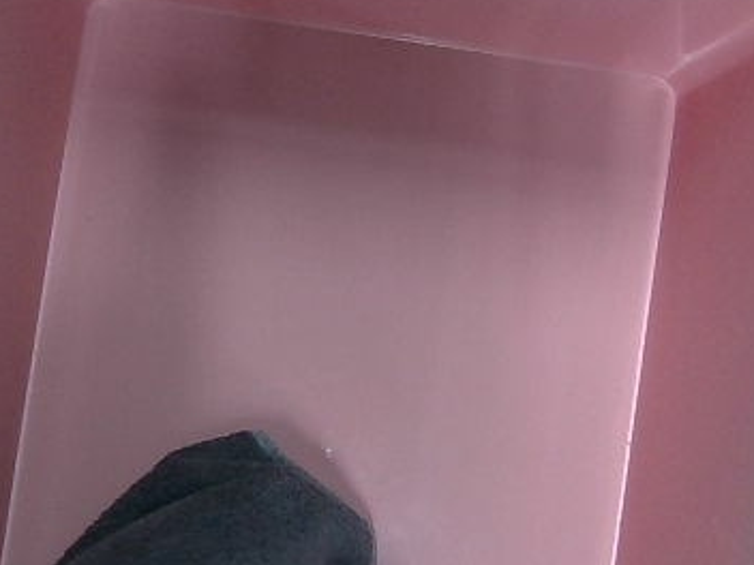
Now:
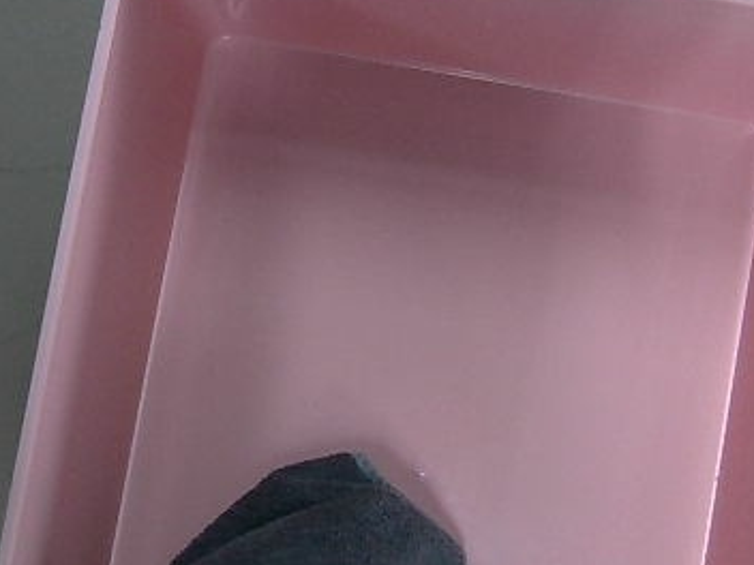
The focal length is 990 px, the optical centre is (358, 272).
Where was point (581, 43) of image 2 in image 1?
out of view
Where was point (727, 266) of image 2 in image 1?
[636, 225]
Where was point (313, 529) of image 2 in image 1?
[206, 513]
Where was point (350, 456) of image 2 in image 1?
[249, 435]
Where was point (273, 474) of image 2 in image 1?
[170, 455]
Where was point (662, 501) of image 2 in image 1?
[575, 469]
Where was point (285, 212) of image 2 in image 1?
[177, 182]
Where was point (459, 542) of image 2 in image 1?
[367, 519]
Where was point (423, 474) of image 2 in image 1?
[328, 450]
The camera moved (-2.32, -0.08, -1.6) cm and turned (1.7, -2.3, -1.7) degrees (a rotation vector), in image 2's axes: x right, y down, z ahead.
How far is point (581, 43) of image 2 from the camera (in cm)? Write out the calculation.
In image 1: out of view, so can't triangulate
Estimated depth ≈ 33.7 cm
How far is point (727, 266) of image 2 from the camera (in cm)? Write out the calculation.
In image 1: (636, 225)
Lens distortion: small
Without the rotation = (636, 225) rotated by (-1.7, 2.3, 1.7) degrees = (680, 263)
Shift in x = 680 - 727 = -47 px
Pixels from centre = 680 - 358 = 322 px
Depth = (focal length · move right - pixels from centre · move ahead) / shift = (990 · (-2.32) - 322 · (-1.6)) / (-47) = (-2296.8 - (-515.2)) / (-47) = -1781.6 / (-47) = 37.9 cm
